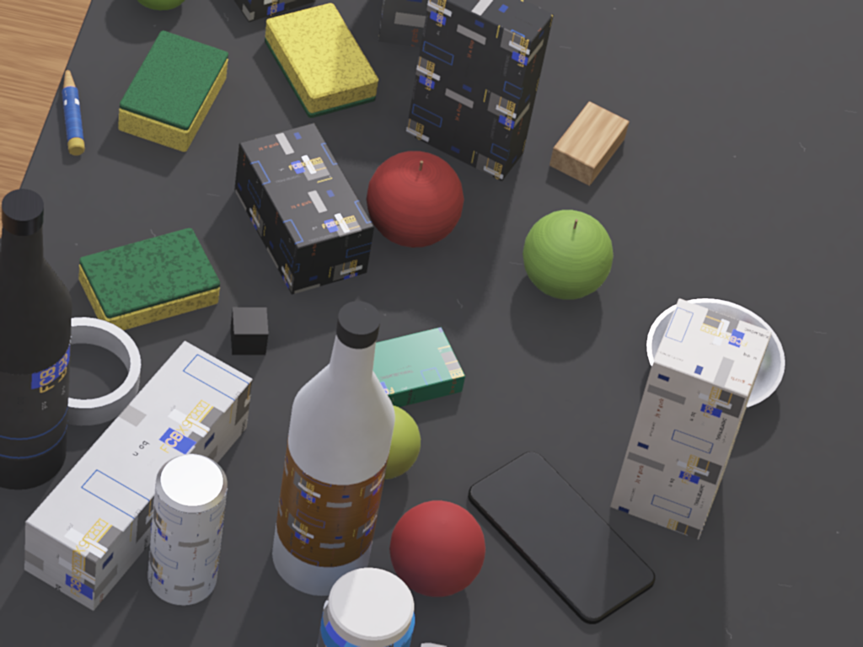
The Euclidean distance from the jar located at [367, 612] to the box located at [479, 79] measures 0.55 metres.
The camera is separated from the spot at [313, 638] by 2.25 metres.
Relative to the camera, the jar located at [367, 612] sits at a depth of 2.14 metres.
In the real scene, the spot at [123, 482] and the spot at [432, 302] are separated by 0.36 metres, point to point.
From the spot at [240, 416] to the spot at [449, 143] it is 0.37 metres.
